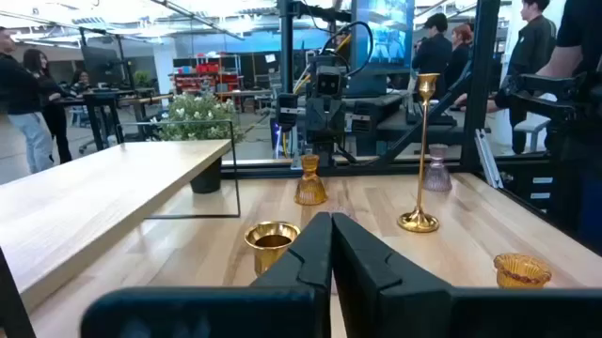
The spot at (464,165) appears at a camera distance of 68.0 cm.
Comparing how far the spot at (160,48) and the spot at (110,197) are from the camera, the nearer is the spot at (110,197).
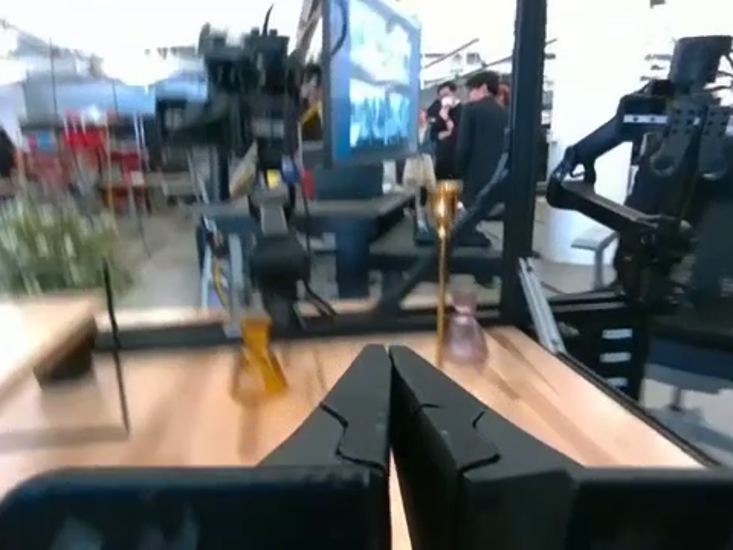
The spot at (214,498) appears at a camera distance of 3.5 cm.
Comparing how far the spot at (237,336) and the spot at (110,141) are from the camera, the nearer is the spot at (237,336).
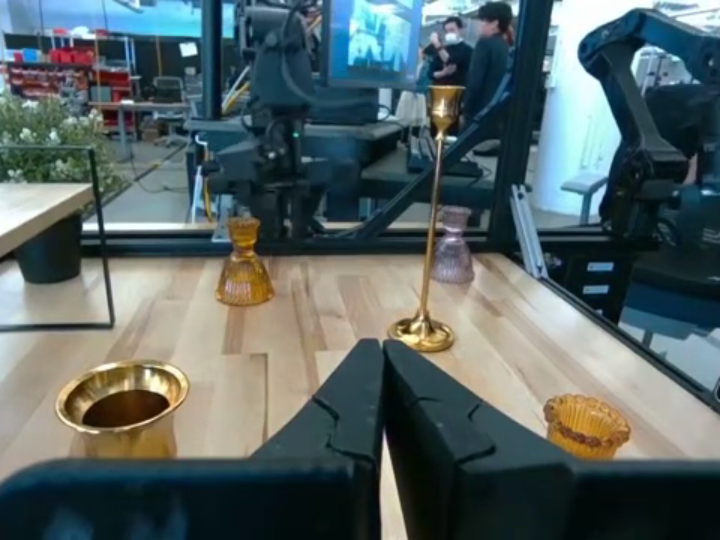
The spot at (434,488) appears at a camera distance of 6.8 cm.
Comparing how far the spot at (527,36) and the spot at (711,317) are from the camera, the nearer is the spot at (527,36).
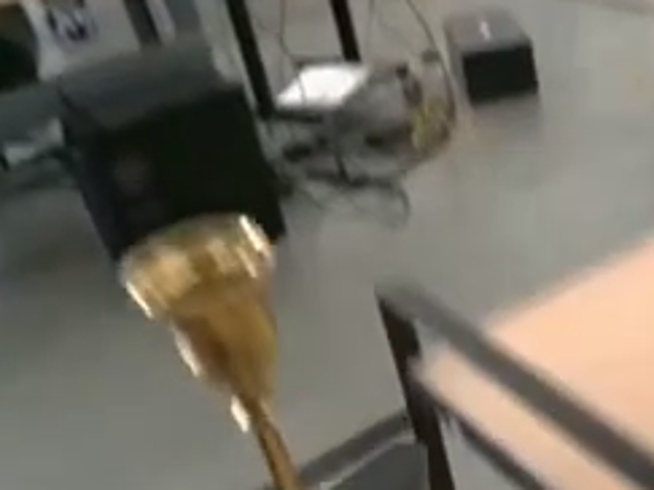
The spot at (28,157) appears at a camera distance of 293.5 cm.
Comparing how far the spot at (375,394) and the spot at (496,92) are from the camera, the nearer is the spot at (375,394).
